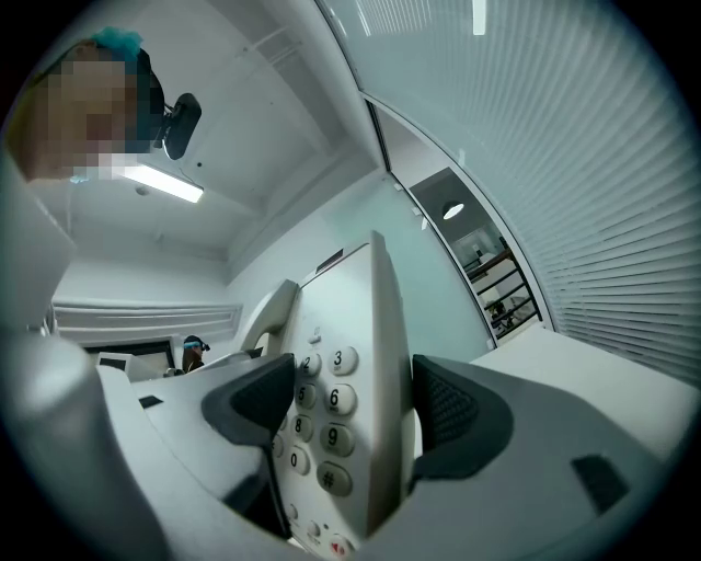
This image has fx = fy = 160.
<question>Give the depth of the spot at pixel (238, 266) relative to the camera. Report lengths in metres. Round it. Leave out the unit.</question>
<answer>2.46</answer>
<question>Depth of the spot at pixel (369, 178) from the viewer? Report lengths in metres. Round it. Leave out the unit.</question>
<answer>1.65</answer>
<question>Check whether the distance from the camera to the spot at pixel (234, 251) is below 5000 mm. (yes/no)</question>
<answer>yes</answer>
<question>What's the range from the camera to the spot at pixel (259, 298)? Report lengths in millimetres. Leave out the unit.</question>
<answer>2127</answer>
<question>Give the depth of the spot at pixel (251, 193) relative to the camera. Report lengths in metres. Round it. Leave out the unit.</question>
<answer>2.10</answer>
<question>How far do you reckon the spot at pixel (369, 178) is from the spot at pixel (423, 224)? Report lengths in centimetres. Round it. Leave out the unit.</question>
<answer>79</answer>
